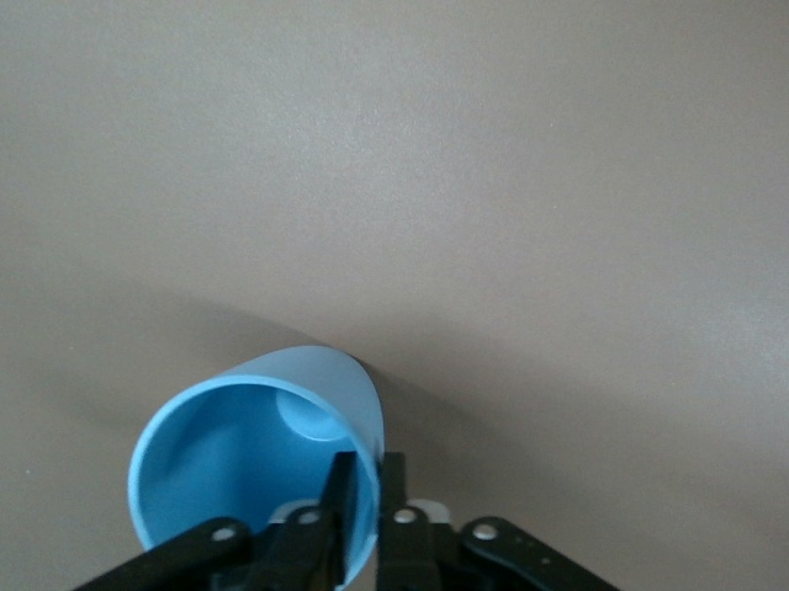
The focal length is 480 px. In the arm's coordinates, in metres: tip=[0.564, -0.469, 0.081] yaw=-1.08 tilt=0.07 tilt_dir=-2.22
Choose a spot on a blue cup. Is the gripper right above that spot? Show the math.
Blue cup: at (254, 475)
Where the gripper would land: (371, 423)
Gap right in the image ≈ -0.051 m
Gap up in the image ≈ -0.018 m
Image right, in the arm's axes = (cos(yaw), sin(yaw)) = (cos(-1.08), sin(-1.08)) = (0.471, -0.882)
Image up, in the arm's axes = (-sin(yaw), cos(yaw)) = (0.882, 0.471)
Move = gap right × image right + gap up × image up = -0.051 × (0.471, -0.882) + (-0.018) × (0.882, 0.471) = (-0.040, 0.037) m
Target = tip + move = (0.564, -0.469) + (-0.040, 0.037) = (0.524, -0.432) m
Distance to move = √((-0.040)² + 0.037²) = 0.054 m
Lined up (within 0.02 m)? 0.054 ≥ 0.02, so no
